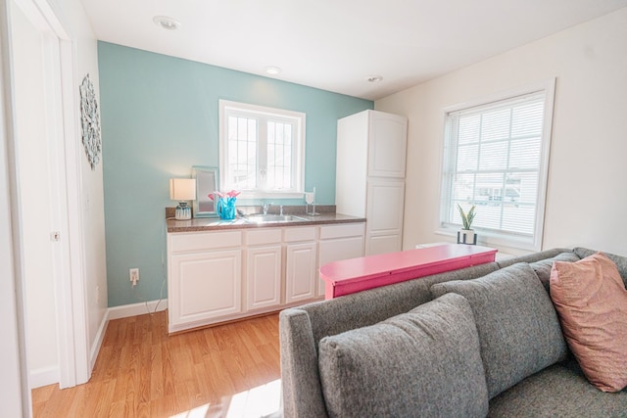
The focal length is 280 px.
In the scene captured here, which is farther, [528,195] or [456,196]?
[456,196]

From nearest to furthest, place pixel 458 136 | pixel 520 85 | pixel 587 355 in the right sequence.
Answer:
pixel 587 355 < pixel 520 85 < pixel 458 136

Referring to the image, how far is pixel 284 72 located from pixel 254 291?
2199mm

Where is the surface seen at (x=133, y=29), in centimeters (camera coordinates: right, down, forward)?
(-139, -138, 219)

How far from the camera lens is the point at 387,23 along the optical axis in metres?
2.04

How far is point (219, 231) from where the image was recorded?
7.70 ft

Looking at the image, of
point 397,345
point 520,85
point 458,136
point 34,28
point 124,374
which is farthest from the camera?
point 458,136

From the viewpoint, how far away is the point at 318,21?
2.02 metres

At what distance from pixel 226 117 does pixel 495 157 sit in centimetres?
261

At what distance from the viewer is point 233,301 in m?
2.47

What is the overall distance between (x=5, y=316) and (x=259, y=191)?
2329 mm

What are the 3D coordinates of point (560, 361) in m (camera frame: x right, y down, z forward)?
(1.15, 0.71, 1.33)

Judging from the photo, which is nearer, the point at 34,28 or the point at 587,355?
the point at 587,355

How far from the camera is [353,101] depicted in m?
3.68

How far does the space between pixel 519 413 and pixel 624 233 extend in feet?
5.21

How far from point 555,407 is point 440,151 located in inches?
94.3

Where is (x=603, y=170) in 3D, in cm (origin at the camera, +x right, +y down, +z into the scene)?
(195, -26, 190)

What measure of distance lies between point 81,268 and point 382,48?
2.70 metres

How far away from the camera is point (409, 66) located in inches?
107

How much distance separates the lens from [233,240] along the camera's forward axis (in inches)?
95.3

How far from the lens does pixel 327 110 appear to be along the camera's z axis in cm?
349

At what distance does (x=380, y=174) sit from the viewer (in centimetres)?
324

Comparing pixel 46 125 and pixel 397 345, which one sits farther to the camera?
pixel 46 125
